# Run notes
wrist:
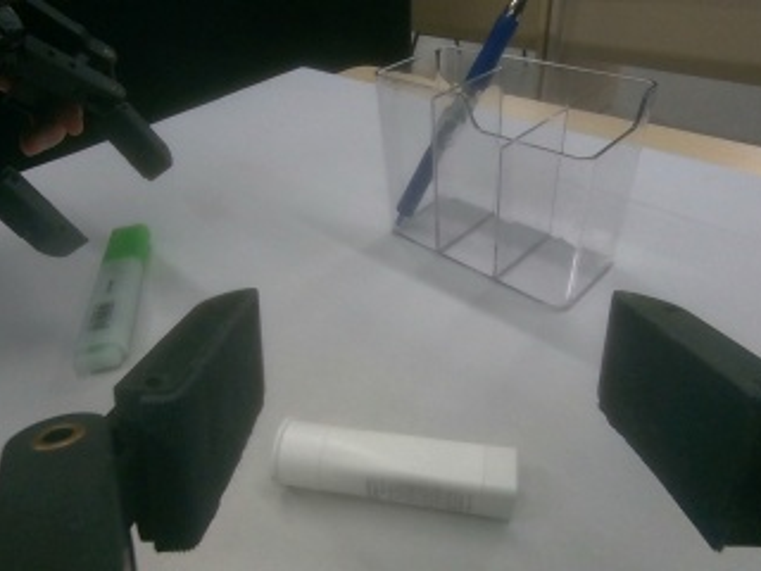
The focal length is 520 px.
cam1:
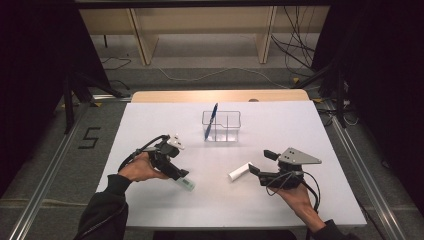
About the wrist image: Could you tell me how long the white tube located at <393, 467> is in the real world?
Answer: Around 8.7 cm
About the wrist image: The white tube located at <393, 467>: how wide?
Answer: Around 2.3 cm
